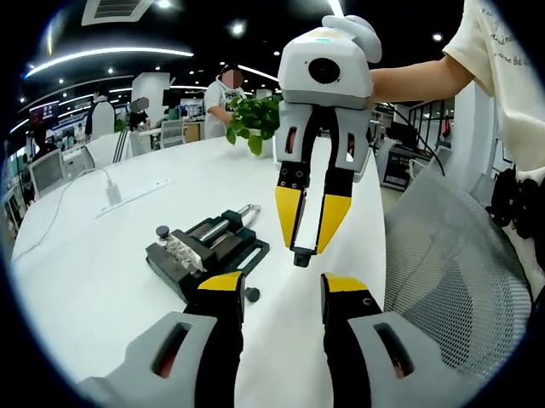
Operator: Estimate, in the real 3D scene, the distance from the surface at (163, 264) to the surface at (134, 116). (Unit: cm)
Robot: ~422.1 cm
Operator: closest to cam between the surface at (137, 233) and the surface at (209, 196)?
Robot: The surface at (137, 233)
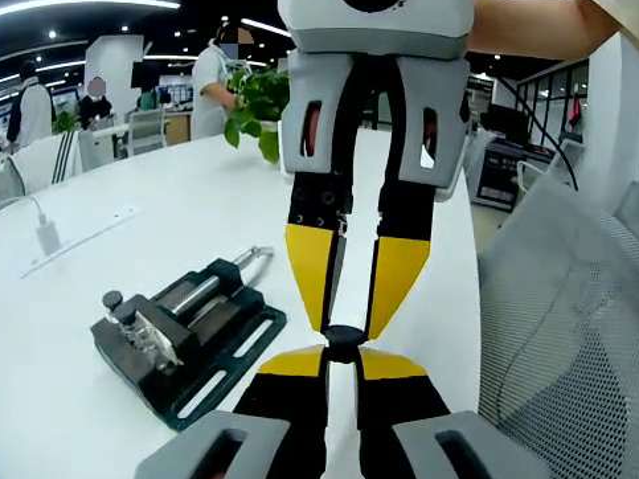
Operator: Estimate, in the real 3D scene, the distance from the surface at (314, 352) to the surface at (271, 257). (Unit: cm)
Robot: ~25.8 cm
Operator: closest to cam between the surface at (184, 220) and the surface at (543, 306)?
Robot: The surface at (543, 306)
